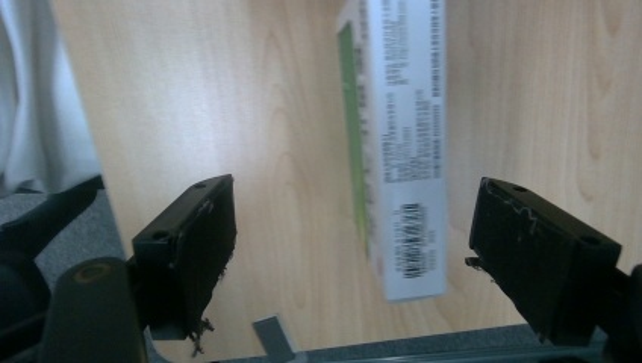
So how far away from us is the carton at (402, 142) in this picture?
about 0.133 m
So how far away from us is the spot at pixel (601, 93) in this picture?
about 0.226 m
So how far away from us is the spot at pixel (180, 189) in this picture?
about 0.230 m
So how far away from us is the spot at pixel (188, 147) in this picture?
about 0.222 m
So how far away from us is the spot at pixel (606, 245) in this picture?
about 0.065 m
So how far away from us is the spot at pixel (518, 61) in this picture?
about 0.217 m
